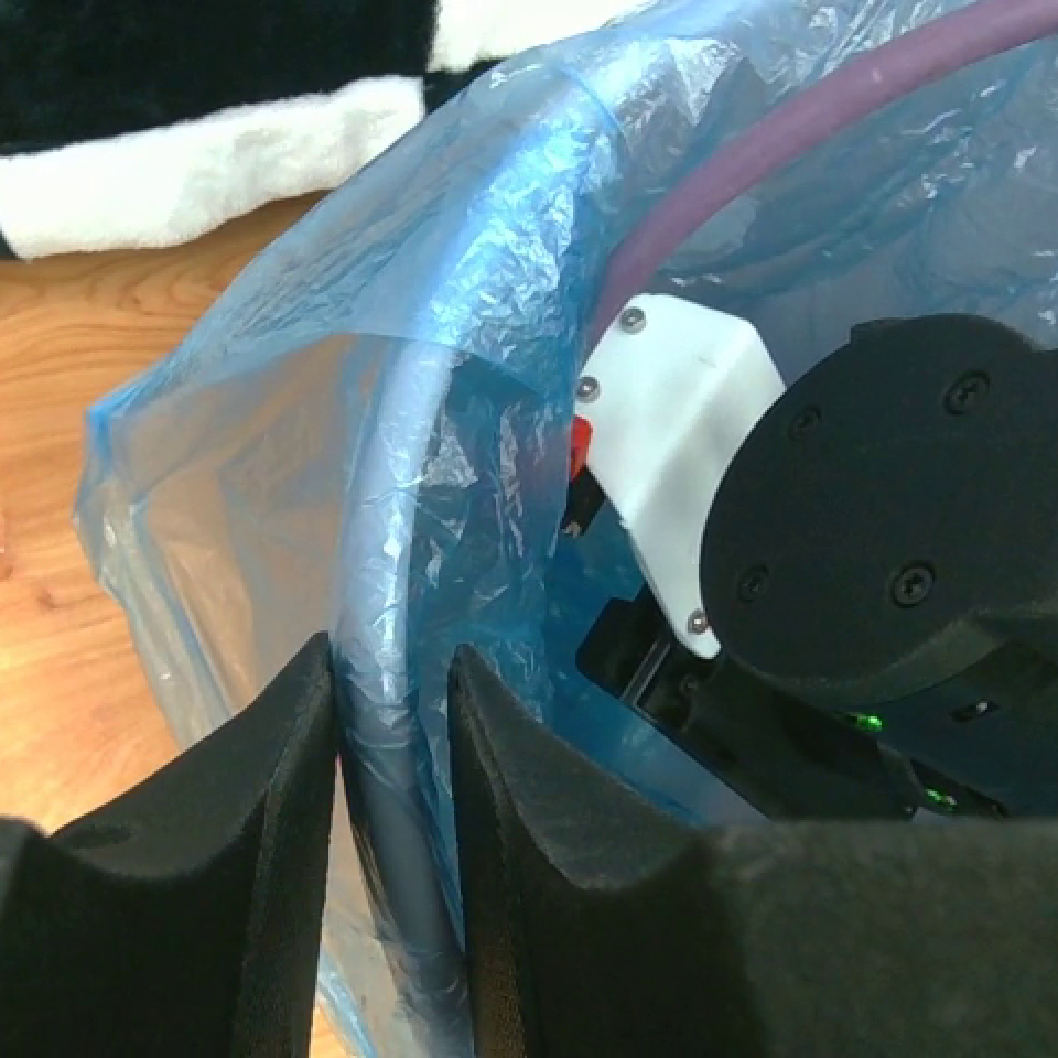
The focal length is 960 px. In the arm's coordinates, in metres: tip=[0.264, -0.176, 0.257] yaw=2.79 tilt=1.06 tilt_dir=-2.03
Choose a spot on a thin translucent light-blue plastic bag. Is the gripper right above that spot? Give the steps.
Thin translucent light-blue plastic bag: pixel (247, 474)
Where the gripper would land: (389, 656)
Error right in the image ≈ -0.024 m
Error up in the image ≈ 0.030 m
Image right, in the arm's axes = (cos(yaw), sin(yaw)) = (cos(2.79), sin(2.79)) = (-0.939, 0.344)
Image up, in the arm's axes = (-sin(yaw), cos(yaw)) = (-0.344, -0.939)
Move = error right × image right + error up × image up = -0.024 × (-0.939, 0.344) + 0.030 × (-0.344, -0.939) = (0.012, -0.036) m
Target = tip + move = (0.264, -0.176) + (0.012, -0.036) = (0.276, -0.212) m
Length of the move = √(0.012² + (-0.036)²) = 0.038 m
Lined up (within 0.02 m)? 0.038 ≥ 0.02, so no
